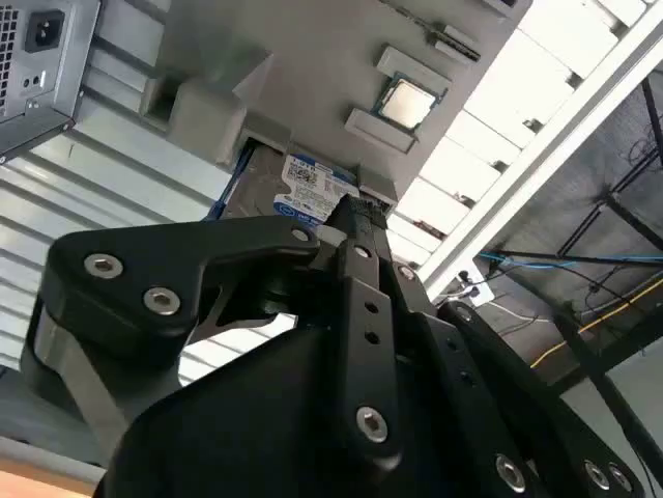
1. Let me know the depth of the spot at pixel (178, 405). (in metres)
Roughly 0.061 metres from the viewpoint.
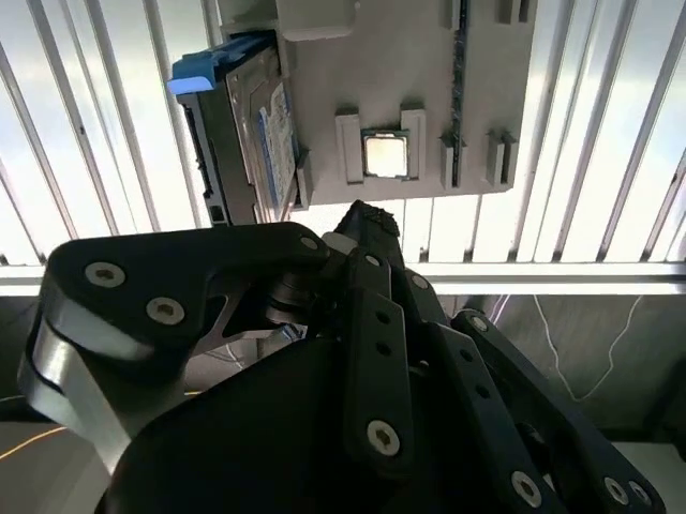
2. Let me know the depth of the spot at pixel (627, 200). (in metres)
Roughly 0.352 metres from the viewpoint.
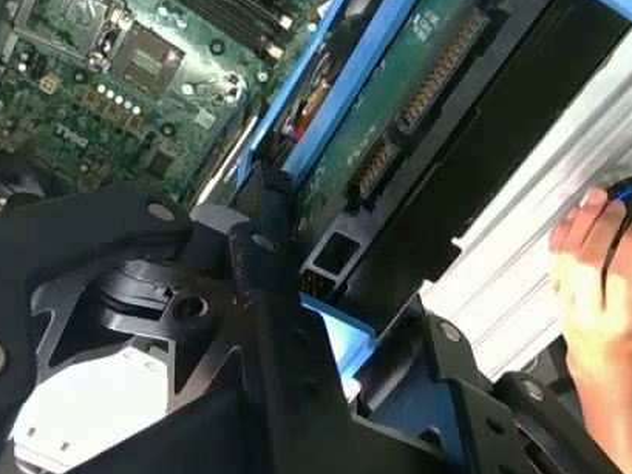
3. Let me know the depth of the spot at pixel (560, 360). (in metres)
Roughly 0.698 metres from the viewpoint.
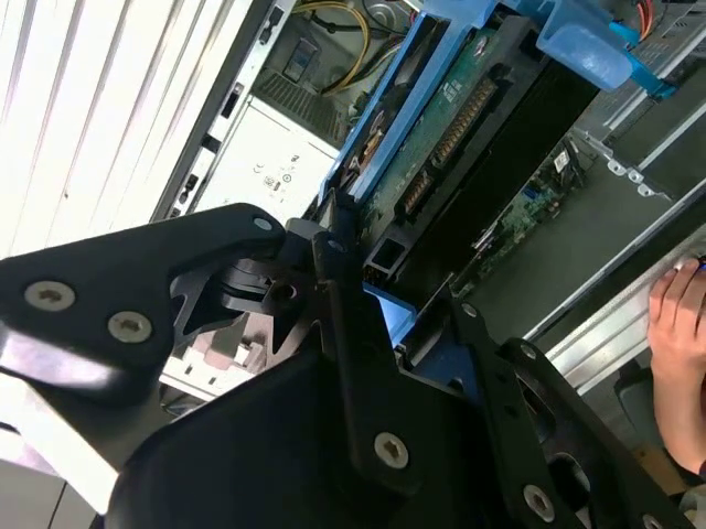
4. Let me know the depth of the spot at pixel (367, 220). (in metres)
Roughly 0.135 metres from the viewpoint.
